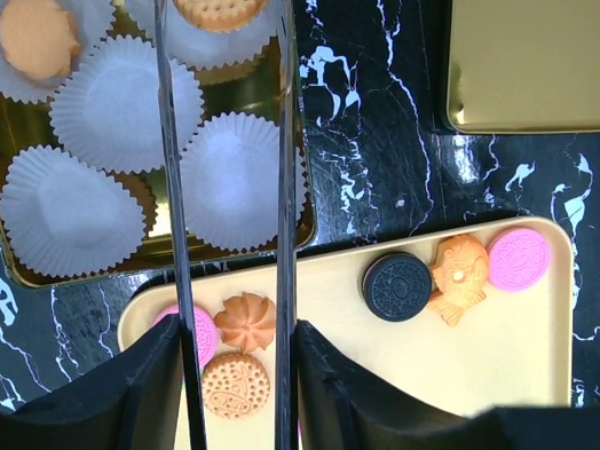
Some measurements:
Input: If I nudge the orange fish-shaped cookie at 462,267 away from the round dotted cookie at 235,381, which way does it travel in the photo, left or right?
Output: right
Input: Should I tell a person facing the camera to turn to their left from the orange fish-shaped cookie at 462,267 to find the round dotted cookie at 235,381?
Output: no
